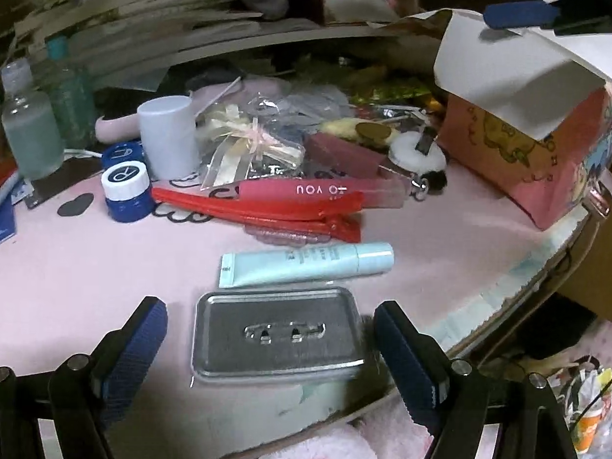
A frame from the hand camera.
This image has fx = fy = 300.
Consider two statements: the pink tube near (316, 190) is to the right of the blue-and-white jar, and the pink tube near (316, 190) is to the left of the blue-and-white jar. Which statement fails, the second claim or the first claim?
The second claim
After the wrist spins the camera half a turn around its viewing axis, where would the pink tube near (316, 190) be relative to the blue-and-white jar: left or right?
Left
If the robot pushed the mint tube near (306, 264) sideways toward the white cylinder near (167, 136), would it push to the right or left, as seen by the camera?
Left
If the white cylinder near (167, 136) tows the mint tube near (306, 264) behind it, which way is the pair heading in the image, right or left?
Left
In image coordinates where y increases downward, which object has the smaller y value: the blue-and-white jar or the mint tube near (306, 264)?
The blue-and-white jar
